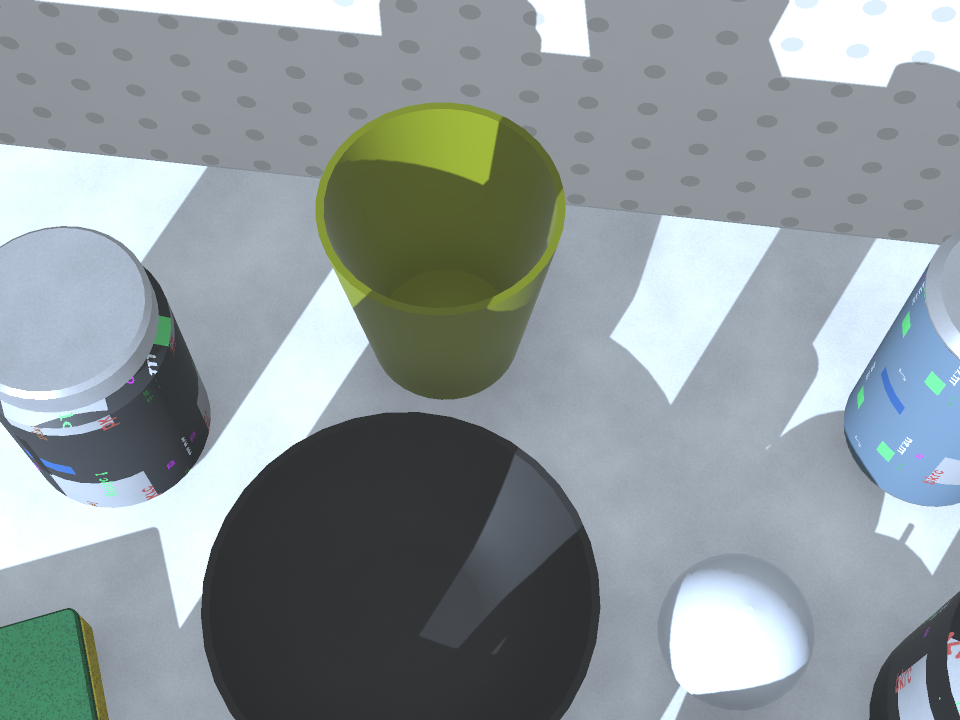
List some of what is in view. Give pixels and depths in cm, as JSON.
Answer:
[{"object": "ball", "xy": [736, 631], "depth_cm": 47.4}, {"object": "jar", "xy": [95, 369], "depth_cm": 45.9}]

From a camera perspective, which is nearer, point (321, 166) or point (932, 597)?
point (932, 597)

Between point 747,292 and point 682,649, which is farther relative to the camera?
point 747,292

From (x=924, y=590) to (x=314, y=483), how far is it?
0.244m

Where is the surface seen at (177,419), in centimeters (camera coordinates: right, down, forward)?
(-11.5, 2.3, 51.7)

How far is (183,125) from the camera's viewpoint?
86.3cm

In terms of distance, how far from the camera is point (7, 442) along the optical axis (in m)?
0.564

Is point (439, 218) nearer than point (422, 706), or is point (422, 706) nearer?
point (422, 706)

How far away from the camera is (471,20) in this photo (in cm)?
73.7

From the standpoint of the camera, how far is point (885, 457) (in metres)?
0.532

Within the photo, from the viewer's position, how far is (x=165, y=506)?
552 millimetres

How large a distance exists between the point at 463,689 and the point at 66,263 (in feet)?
0.703

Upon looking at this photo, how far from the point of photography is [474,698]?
0.513 m

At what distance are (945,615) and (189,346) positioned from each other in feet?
1.056

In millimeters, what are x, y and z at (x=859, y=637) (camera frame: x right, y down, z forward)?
(148, 108, 530)

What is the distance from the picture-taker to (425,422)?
52.5 centimetres

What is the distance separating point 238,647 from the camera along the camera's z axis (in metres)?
0.500

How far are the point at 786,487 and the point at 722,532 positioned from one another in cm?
3.4
